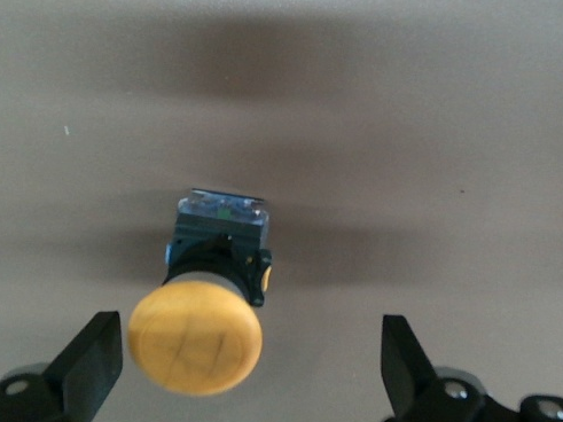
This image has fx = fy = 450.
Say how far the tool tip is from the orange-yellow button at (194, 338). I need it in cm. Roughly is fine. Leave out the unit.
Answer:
5
